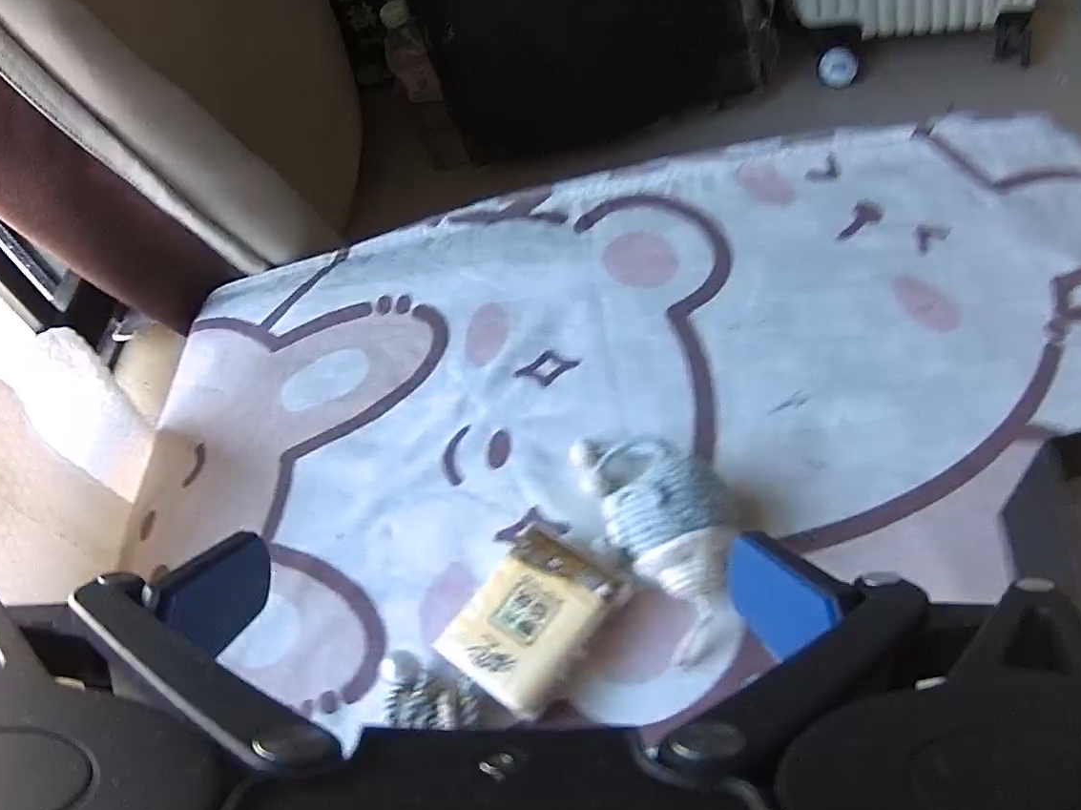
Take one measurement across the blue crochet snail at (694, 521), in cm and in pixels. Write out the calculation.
Actual span ≈ 5.0 cm
Edge pixels: (628, 557), (733, 501)
Span in pixels = √((733 - 628)² + (557 - 501)²) = 119 px
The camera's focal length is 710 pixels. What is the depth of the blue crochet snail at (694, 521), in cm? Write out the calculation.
Depth = focal length × actual span / span in pixels = 710 × 5.0 / 119 = 29.8 cm
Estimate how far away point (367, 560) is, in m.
0.365
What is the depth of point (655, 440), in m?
0.349
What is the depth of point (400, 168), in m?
0.871
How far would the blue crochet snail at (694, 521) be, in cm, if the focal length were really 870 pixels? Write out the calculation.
Depth = focal length × actual span / span in pixels = 870 × 5.0 / 119 = 36.6 cm
